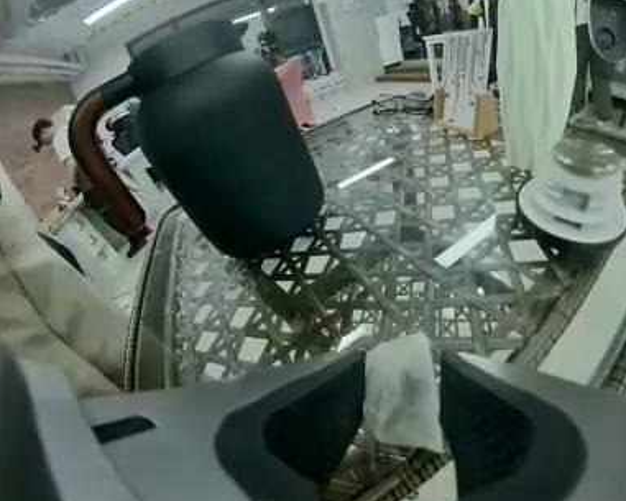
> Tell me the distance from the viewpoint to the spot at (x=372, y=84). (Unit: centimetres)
427 centimetres
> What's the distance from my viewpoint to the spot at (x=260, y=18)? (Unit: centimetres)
392 centimetres
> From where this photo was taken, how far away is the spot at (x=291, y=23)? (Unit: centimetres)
405 centimetres
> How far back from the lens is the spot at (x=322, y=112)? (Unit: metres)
3.65 metres
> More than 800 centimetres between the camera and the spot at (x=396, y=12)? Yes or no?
No
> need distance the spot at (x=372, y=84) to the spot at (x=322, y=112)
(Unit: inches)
64 inches
